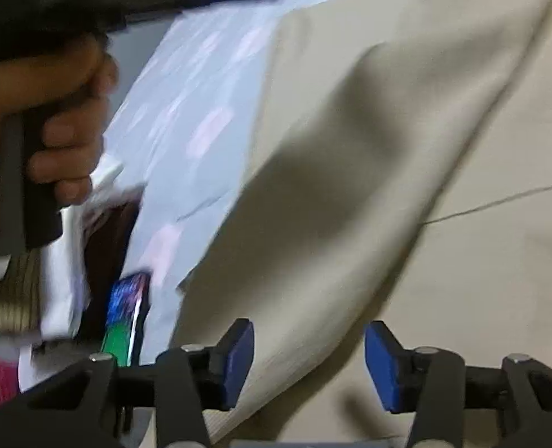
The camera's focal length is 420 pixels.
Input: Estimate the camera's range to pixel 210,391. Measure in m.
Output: 0.092
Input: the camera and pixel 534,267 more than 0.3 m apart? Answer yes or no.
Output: no
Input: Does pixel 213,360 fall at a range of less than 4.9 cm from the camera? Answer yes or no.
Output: no
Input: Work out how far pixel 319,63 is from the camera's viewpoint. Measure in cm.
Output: 35.3
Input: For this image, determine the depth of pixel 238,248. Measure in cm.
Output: 26.2
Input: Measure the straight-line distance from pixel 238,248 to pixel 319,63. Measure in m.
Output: 0.191
